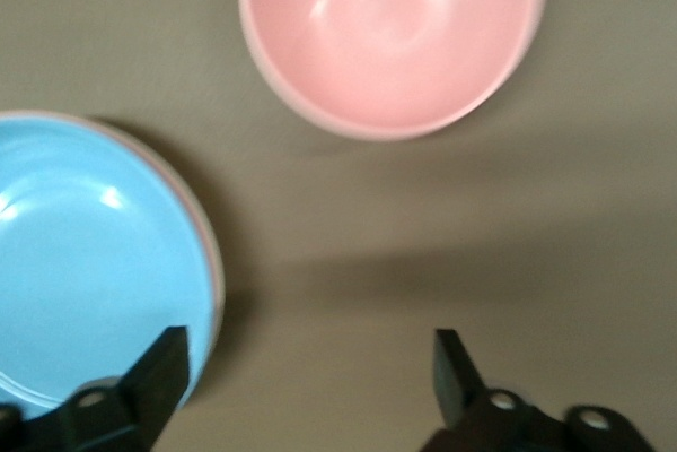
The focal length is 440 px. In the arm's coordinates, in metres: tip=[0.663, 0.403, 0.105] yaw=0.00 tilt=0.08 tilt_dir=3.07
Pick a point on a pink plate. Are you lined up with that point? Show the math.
Pink plate: pixel (388, 19)
Spot straight below the gripper: (339, 258)
Offset right in the image ≈ 0.030 m
Offset up in the image ≈ 0.141 m
Image right, in the arm's axes = (cos(yaw), sin(yaw)) = (cos(0.00), sin(0.00)) = (1.000, 0.000)
Image up, in the arm's axes = (-sin(yaw), cos(yaw)) = (0.000, 1.000)
Move = offset right * image right + offset up * image up = 0.030 * (1.000, 0.000) + 0.141 * (0.000, 1.000) = (0.030, 0.141) m
Goal = tip + move = (0.663, 0.403) + (0.030, 0.141) = (0.693, 0.544) m
Distance to move = sqrt(0.030^2 + 0.141^2) = 0.144 m
Lined up (within 0.02 m)? 0.144 >= 0.02, so no
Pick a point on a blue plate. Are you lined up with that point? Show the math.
Blue plate: pixel (99, 257)
Spot straight below the gripper: (339, 258)
Offset right in the image ≈ -0.152 m
Offset up in the image ≈ 0.002 m
Image right, in the arm's axes = (cos(yaw), sin(yaw)) = (cos(0.00), sin(0.00)) = (1.000, 0.000)
Image up, in the arm's axes = (-sin(yaw), cos(yaw)) = (0.000, 1.000)
Move = offset right * image right + offset up * image up = -0.152 * (1.000, 0.000) + 0.002 * (0.000, 1.000) = (-0.152, 0.002) m
Goal = tip + move = (0.663, 0.403) + (-0.152, 0.002) = (0.511, 0.405) m
Distance to move = sqrt((-0.152)^2 + 0.002^2) = 0.152 m
Lined up (within 0.02 m)? 0.152 >= 0.02, so no
